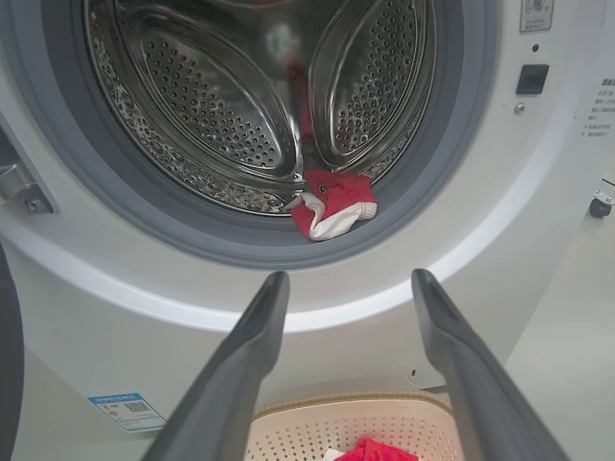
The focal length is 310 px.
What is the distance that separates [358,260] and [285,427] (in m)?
0.224

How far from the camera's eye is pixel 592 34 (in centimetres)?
18.1

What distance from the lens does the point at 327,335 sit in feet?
1.127

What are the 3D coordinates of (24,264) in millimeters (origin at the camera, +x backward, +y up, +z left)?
(-258, -27, 216)

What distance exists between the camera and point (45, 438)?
399mm

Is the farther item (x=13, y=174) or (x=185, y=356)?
(x=185, y=356)

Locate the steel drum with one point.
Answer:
(223, 116)

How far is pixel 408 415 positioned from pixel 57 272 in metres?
0.364

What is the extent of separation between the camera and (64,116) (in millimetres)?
219

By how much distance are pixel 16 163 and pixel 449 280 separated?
1.195 ft

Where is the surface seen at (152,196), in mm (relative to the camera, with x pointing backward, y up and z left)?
(-260, 26, 119)

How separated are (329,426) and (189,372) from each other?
0.576 ft

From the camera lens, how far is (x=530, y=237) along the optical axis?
0.280 metres

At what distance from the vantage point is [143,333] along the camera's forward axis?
318 millimetres

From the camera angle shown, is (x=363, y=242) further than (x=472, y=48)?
Yes

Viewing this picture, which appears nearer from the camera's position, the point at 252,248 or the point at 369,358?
the point at 252,248

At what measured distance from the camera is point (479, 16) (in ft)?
0.606

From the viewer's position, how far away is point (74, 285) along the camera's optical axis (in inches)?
10.80
